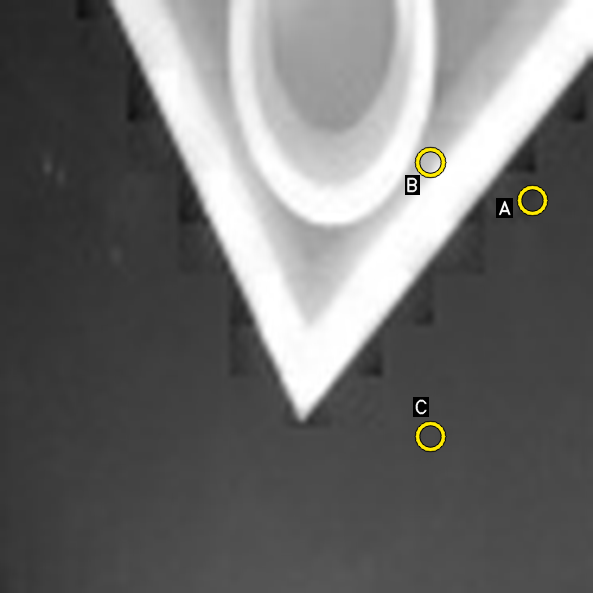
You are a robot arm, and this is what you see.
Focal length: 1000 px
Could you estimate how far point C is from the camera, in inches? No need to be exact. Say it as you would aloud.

Eight inches.

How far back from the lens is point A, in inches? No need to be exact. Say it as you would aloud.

Seven inches.

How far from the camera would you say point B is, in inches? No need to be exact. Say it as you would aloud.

Six inches.

